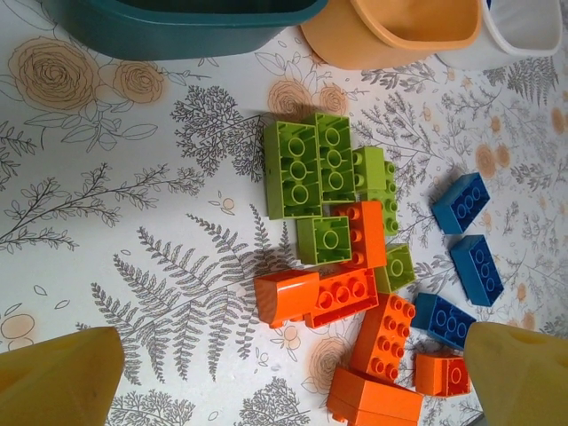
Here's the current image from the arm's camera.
Input: Sorting the green brick @ (324, 241) and the orange brick @ (385, 328) by pixel row counted from the top, smallest first, which ends up first in the list: the orange brick @ (385, 328) or the green brick @ (324, 241)? Answer in JSON.
Output: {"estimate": "the green brick"}
Input: Panning which way, left or right, would carry the dark teal rounded plastic bin @ (137, 30) out of view before it ever reaches the centre? Answer in JSON.
Output: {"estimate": "right"}
Input: Should a centred tool travel towards or away from the right side of the frame to grab the dark teal rounded plastic bin @ (137, 30)? Answer in JSON.
Output: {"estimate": "away from"}
